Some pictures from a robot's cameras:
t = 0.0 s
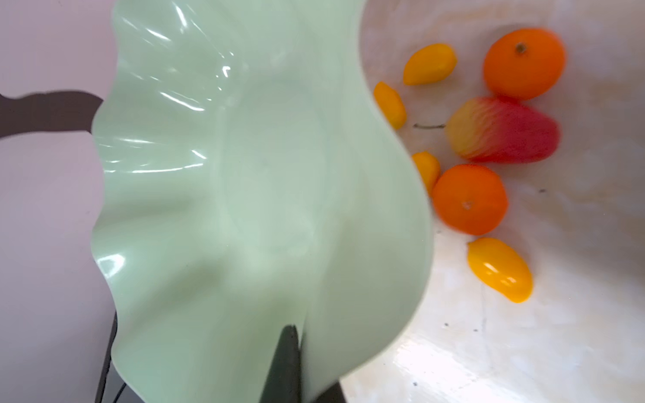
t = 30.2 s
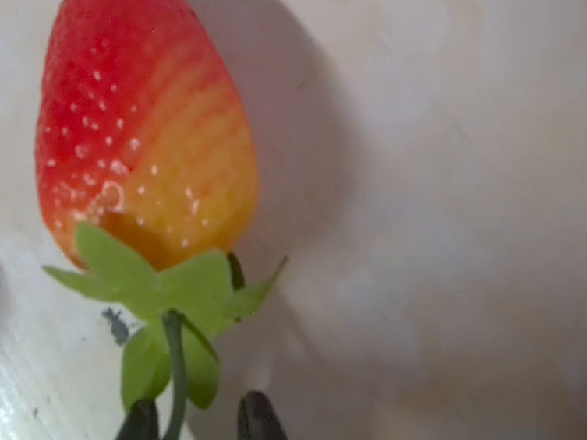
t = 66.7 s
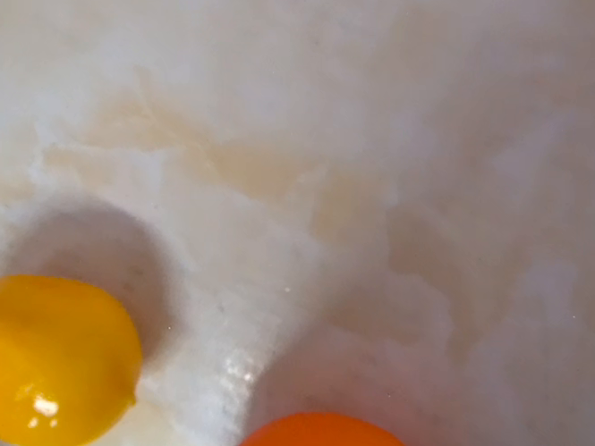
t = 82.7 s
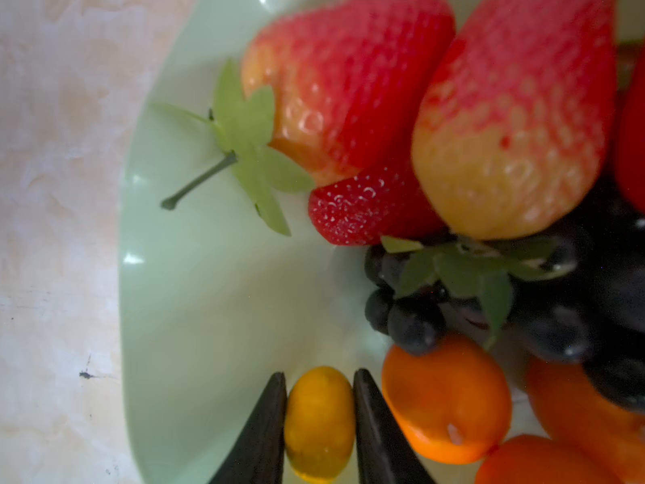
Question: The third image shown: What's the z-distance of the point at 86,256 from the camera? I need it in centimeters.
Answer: 11.3 centimeters.

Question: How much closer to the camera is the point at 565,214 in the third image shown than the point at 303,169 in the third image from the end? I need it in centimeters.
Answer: 2.4 centimeters.

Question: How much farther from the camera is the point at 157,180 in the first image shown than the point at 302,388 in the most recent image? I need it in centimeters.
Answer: 11.6 centimeters.

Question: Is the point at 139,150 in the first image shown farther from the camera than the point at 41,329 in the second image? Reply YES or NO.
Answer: YES.

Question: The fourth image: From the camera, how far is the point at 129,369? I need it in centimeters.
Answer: 7.6 centimeters.

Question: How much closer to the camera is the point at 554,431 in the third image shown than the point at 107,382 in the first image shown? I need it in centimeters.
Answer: 38.5 centimeters.

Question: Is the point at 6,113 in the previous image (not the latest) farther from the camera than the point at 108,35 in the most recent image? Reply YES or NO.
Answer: NO.

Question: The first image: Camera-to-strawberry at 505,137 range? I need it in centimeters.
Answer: 18.2 centimeters.

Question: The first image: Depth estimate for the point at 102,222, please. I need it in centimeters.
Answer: 18.2 centimeters.

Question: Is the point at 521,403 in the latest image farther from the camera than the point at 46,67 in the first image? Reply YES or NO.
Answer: NO.

